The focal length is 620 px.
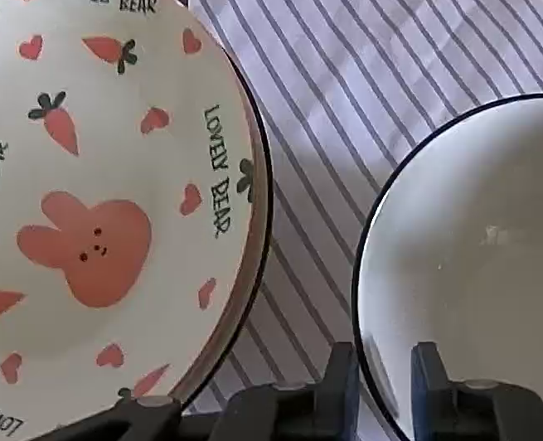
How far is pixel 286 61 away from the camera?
0.282 m

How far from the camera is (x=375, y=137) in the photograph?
0.267 meters

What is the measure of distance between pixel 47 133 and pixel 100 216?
46 mm

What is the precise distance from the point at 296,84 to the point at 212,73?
0.063 m

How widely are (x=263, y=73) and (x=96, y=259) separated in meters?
0.114

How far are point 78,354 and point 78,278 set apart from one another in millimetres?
29

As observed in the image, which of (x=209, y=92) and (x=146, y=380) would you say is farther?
(x=209, y=92)

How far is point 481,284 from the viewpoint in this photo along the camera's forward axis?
0.570 feet

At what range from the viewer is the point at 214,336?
0.196 metres

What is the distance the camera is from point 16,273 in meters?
0.233

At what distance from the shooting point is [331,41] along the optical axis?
28.4cm

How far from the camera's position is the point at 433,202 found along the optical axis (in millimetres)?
167

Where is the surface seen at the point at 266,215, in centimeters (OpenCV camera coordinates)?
(-0.2, -0.2, 21.1)

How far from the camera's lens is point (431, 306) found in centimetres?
17.0

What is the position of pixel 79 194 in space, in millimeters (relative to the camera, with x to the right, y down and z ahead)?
(-77, -10, 240)

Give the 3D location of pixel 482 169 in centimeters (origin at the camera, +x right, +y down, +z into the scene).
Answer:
(5.9, -1.5, 16.9)

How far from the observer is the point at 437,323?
0.559 ft

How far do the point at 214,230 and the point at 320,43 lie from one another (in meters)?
0.118

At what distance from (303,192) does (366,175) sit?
1.11 inches
